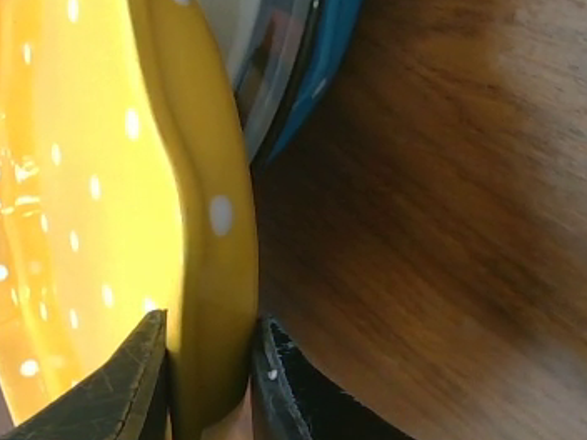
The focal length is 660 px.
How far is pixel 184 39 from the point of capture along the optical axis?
118 millimetres

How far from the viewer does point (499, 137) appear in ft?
0.610

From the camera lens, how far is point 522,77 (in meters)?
0.181

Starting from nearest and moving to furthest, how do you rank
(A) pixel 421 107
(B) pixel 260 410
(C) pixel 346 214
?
(B) pixel 260 410 → (A) pixel 421 107 → (C) pixel 346 214

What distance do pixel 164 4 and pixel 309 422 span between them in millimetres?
78

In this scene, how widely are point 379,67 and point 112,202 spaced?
0.309 ft

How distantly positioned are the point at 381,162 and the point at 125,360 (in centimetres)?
12.6

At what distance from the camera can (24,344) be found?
237 mm

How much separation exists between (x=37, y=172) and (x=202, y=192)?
0.462 ft

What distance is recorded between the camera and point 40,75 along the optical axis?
211mm

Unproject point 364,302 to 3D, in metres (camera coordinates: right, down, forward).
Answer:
(0.023, 0.027, 0.219)

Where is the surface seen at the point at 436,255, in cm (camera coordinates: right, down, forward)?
(4.2, 1.1, 20.0)

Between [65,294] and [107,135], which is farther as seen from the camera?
[65,294]

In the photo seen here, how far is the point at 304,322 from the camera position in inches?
9.34

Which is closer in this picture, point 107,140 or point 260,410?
point 260,410

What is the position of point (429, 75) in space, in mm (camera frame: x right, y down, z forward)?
(39, -42, 199)

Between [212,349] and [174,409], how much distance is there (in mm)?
28

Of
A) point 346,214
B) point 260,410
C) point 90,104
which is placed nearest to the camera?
point 260,410

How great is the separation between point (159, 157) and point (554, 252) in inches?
4.48

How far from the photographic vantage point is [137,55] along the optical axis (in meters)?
0.111

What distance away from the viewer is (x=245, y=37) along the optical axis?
188 millimetres

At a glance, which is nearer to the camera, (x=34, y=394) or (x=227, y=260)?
(x=227, y=260)

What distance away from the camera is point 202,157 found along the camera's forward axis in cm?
11.3
